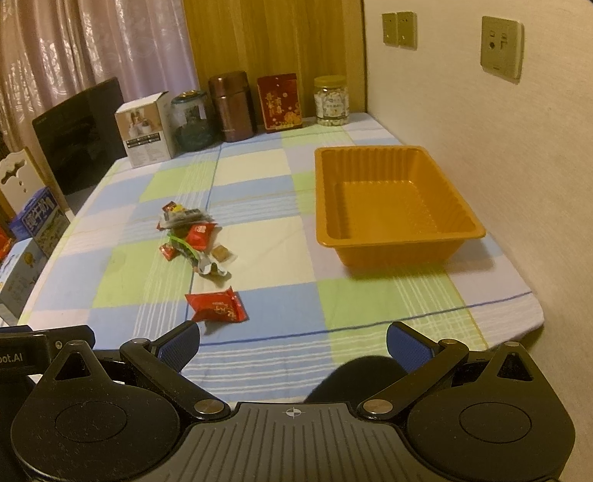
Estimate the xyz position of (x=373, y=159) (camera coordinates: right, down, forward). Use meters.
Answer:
(0.146, -0.156, 0.520)

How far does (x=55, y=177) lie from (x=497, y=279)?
1.436m

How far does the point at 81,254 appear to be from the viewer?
47.2 centimetres

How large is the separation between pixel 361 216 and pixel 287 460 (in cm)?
44.4

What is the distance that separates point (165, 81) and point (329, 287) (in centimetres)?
168.0

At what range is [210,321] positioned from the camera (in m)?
0.338

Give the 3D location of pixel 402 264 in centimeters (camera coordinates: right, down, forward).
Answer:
(14.3, 3.1, 37.2)

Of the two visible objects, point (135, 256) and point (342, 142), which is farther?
point (342, 142)

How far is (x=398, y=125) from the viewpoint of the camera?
0.680m

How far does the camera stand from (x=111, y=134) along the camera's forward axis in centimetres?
85.4

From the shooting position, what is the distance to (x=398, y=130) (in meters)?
0.690

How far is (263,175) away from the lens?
608 millimetres

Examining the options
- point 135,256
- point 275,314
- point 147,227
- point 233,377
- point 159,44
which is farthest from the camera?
point 159,44

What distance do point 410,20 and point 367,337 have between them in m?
0.625

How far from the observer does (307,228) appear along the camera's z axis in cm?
45.6

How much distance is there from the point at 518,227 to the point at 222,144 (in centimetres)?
75.1

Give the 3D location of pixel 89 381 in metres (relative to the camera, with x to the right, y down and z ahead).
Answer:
(-0.053, 0.035, 0.053)

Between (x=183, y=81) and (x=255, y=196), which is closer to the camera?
(x=255, y=196)

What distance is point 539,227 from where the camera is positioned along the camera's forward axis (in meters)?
0.288

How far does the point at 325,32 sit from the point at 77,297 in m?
0.907

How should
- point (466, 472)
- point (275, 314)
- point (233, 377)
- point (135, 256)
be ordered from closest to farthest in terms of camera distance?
point (466, 472)
point (233, 377)
point (275, 314)
point (135, 256)

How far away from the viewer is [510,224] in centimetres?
35.0

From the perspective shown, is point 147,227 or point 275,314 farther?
point 147,227
